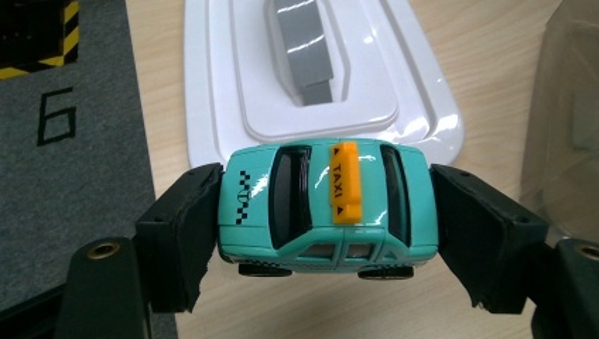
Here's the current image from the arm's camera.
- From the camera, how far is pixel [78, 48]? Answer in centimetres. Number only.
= 110.3
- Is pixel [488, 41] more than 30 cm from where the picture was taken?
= no
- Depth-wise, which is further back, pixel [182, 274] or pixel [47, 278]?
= pixel [47, 278]
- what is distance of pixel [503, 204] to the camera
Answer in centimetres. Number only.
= 7.3
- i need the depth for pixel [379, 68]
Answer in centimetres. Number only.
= 20.9
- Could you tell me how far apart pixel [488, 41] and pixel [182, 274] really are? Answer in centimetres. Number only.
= 26.6
